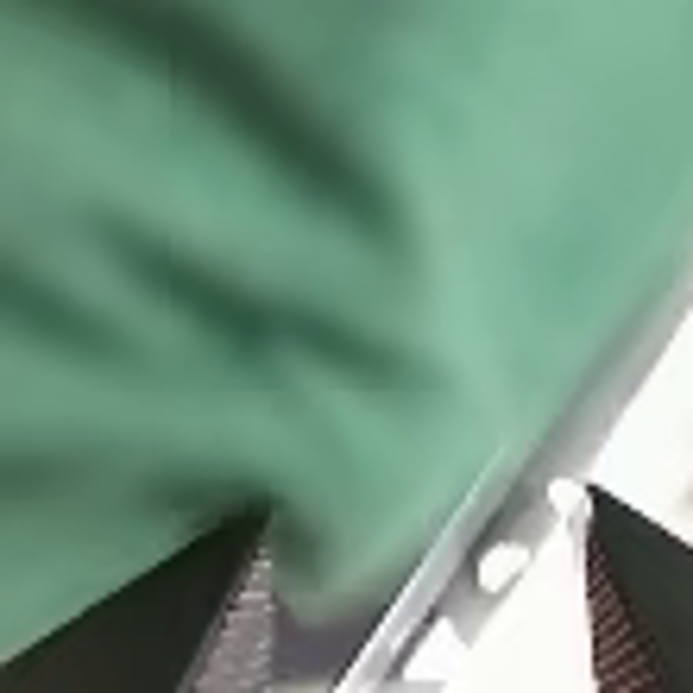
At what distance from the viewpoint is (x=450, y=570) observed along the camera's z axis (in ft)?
1.661

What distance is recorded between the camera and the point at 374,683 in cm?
48.7

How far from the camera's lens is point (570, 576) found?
20.28 inches

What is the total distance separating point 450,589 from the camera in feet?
1.657

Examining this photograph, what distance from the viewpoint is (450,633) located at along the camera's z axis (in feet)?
1.634

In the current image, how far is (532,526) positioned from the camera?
1.699ft

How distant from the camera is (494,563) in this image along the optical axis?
510mm

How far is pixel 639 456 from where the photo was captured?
53.7 cm

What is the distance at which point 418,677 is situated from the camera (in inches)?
19.29
